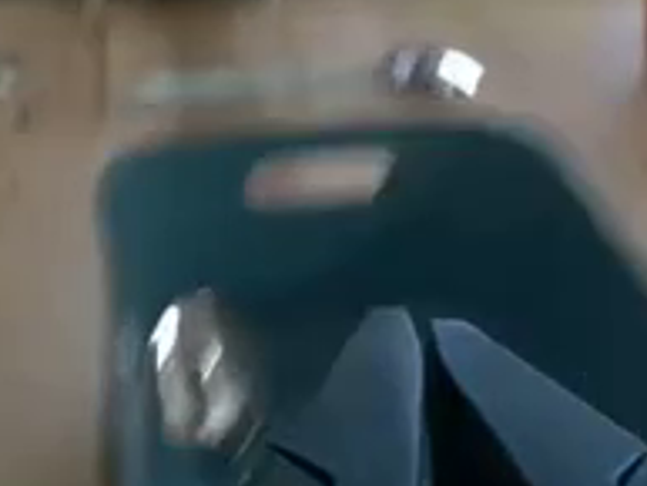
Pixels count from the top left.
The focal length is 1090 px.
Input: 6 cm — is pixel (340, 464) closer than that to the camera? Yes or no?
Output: No
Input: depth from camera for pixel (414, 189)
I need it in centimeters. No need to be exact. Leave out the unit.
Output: 36
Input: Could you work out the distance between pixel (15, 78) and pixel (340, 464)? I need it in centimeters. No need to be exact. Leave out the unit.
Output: 51
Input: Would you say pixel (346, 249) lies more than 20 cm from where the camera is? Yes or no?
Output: Yes
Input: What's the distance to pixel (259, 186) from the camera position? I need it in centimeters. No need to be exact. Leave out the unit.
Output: 35
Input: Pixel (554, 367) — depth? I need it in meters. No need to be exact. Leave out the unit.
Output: 0.34
